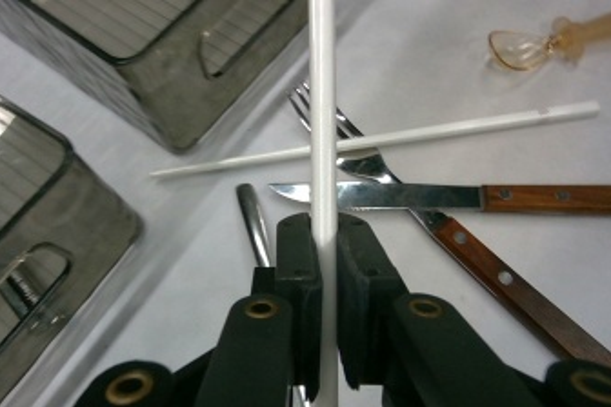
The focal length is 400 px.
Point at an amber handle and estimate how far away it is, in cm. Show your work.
Position in the image: (564, 337)
Endpoints: (518, 316), (538, 293)
Apparent size = √((538 − 518)² + (316 − 293)²) = 30 px
Real size ≈ 1.4 cm
Distance from the camera = focal length × real size / apparent size = 400 × 1.4 / 30 = 18.7 cm
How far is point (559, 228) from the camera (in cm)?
19.7
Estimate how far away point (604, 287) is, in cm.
18.6
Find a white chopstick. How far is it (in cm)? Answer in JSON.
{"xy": [575, 111], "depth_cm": 21.7}
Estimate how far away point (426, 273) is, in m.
0.194
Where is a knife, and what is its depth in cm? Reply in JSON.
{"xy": [555, 198], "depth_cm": 19.1}
